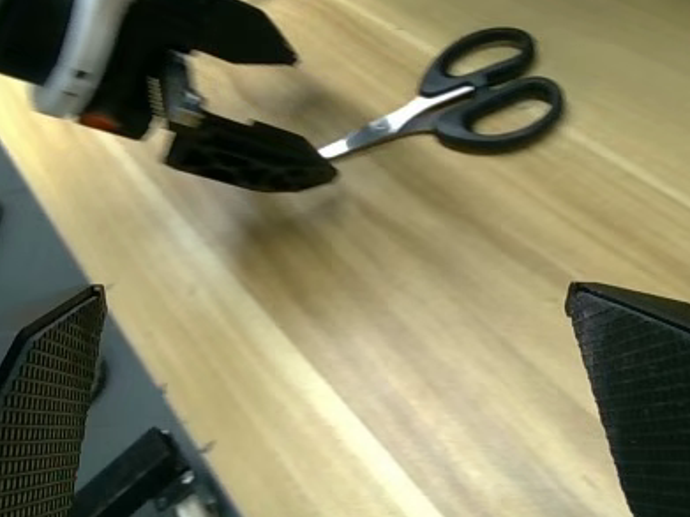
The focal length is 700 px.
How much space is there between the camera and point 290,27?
0.36 m

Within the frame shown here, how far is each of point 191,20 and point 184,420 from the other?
15.0 centimetres

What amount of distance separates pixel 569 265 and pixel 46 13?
0.653ft

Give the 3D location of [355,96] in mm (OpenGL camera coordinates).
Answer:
(5, 76, -326)

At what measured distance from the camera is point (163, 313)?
0.30 metres

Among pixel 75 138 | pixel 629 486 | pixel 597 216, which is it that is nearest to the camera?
pixel 629 486

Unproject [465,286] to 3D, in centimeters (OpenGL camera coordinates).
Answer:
(4.4, -1.0, -26.5)

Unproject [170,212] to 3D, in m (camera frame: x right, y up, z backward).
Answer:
(-0.082, 0.022, -0.322)

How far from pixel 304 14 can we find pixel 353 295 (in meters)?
0.17

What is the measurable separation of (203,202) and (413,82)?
0.11 metres

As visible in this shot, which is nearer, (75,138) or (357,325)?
(357,325)

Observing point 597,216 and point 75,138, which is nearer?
point 597,216

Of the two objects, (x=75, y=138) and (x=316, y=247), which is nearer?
(x=316, y=247)

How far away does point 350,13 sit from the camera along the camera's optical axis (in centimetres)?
35.4

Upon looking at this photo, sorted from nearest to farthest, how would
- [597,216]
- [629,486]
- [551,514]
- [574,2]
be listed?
[629,486], [551,514], [597,216], [574,2]

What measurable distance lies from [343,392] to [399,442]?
2.7cm

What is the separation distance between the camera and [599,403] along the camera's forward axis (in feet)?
0.33

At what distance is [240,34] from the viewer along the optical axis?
0.30 meters

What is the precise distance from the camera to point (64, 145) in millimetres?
366

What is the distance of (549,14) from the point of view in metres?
0.32

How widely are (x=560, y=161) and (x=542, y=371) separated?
85mm

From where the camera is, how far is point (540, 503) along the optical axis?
224 millimetres

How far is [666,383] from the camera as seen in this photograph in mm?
84
